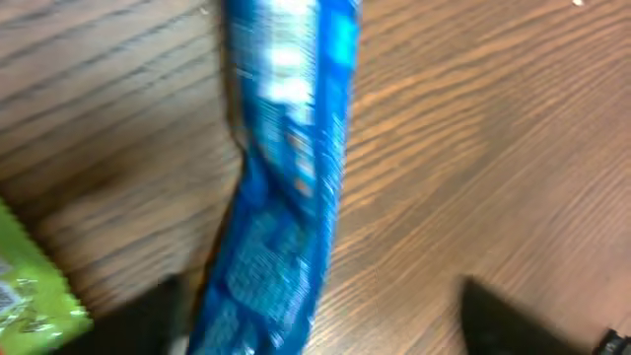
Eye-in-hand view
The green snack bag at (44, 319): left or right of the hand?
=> Left.
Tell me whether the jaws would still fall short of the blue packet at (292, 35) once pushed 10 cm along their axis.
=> No.
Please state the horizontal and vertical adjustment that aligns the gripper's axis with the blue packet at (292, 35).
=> Left: 0.8 cm / up: 6.8 cm.
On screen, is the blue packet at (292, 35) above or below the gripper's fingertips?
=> Above.
